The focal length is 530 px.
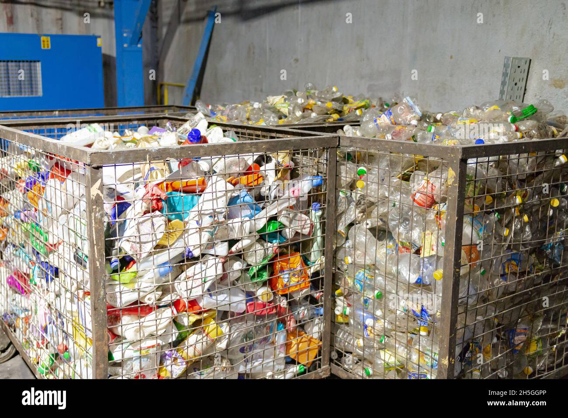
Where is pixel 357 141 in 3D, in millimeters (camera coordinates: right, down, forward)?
(275, -253, 2000)

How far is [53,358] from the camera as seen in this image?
79.4 inches

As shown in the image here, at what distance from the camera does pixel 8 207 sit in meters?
2.39

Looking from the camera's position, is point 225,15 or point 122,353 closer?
point 122,353

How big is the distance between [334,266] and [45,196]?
44.6 inches

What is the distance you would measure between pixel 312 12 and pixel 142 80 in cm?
218

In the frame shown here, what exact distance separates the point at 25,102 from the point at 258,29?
292 cm

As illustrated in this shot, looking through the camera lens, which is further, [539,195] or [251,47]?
[251,47]

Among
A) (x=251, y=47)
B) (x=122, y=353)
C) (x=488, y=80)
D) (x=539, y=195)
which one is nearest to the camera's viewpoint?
(x=122, y=353)

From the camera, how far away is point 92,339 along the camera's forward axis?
5.36 feet

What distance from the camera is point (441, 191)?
1.80 meters

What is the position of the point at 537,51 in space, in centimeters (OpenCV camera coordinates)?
(141, -87, 295)

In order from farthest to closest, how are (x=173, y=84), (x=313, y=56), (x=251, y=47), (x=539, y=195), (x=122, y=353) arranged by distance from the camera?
(x=173, y=84)
(x=251, y=47)
(x=313, y=56)
(x=539, y=195)
(x=122, y=353)

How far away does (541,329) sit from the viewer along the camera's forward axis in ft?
7.28

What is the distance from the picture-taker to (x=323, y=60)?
4.77m

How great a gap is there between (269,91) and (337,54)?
1225mm

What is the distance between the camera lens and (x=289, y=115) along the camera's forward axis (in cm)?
369

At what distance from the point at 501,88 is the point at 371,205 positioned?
1579mm

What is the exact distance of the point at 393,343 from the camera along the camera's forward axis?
2043mm

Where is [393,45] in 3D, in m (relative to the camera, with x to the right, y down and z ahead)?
(0.82, -1.23, 3.98)

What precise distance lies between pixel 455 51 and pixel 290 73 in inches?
82.9

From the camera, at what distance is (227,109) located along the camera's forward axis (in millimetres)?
4074

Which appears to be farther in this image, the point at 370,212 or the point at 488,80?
the point at 488,80
